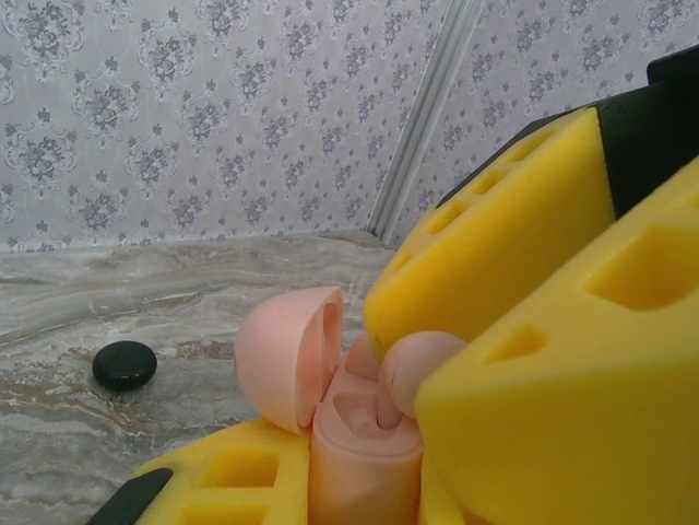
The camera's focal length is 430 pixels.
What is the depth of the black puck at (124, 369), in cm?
37.8
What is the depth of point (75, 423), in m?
0.317
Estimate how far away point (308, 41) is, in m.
0.590
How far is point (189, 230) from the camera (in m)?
0.617
